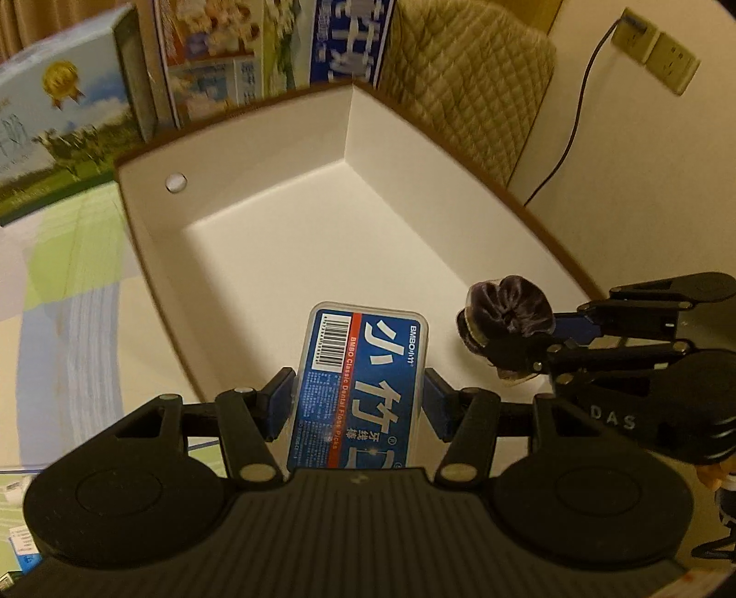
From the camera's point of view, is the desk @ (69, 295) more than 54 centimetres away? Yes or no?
No.
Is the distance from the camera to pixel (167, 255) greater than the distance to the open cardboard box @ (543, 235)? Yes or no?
Yes.
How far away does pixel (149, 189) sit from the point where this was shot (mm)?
247
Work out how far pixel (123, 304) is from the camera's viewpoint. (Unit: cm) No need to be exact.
27
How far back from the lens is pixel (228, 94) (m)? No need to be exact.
0.35
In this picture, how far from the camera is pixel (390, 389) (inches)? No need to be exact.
5
